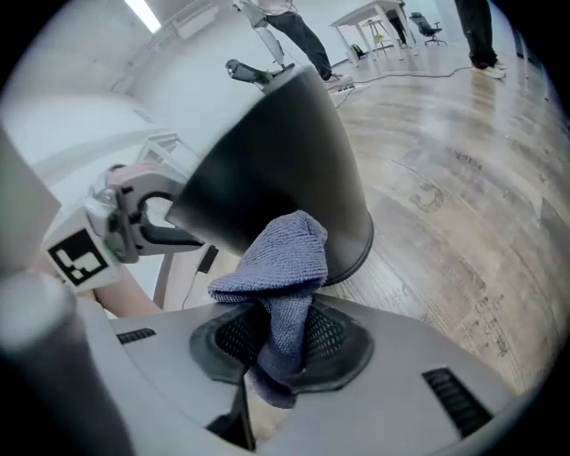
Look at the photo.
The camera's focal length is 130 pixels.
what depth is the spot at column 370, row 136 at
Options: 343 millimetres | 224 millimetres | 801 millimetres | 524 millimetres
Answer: 343 millimetres
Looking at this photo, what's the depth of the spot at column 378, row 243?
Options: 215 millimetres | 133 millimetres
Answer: 215 millimetres
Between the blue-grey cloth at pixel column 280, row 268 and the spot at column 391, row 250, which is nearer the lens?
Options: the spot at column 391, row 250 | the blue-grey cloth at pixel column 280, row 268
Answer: the blue-grey cloth at pixel column 280, row 268
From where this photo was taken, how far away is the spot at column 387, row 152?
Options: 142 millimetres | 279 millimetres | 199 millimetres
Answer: 279 millimetres
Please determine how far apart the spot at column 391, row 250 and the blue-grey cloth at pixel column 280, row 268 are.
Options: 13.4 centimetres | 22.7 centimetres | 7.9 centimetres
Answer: 22.7 centimetres
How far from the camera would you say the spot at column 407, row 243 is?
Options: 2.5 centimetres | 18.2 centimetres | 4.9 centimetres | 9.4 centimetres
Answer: 18.2 centimetres
